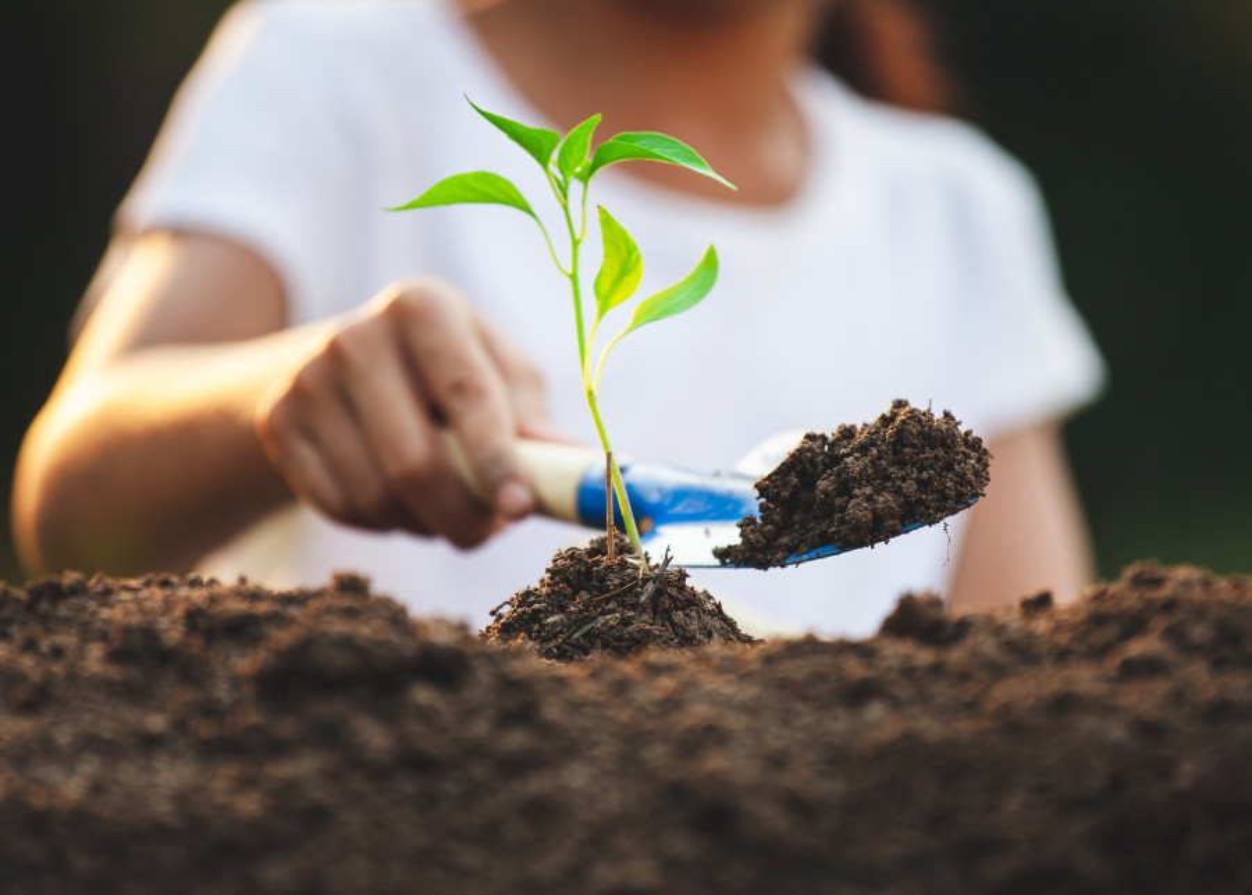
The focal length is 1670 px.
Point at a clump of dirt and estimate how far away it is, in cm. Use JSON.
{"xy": [861, 486], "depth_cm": 59.5}
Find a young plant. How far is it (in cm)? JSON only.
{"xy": [615, 240], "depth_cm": 57.0}
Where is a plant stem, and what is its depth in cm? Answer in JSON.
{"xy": [587, 376], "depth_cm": 58.4}
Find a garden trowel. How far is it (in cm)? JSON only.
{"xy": [658, 497], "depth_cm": 67.6}
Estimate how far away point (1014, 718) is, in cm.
46.0
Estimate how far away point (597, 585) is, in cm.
60.5
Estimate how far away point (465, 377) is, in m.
0.755
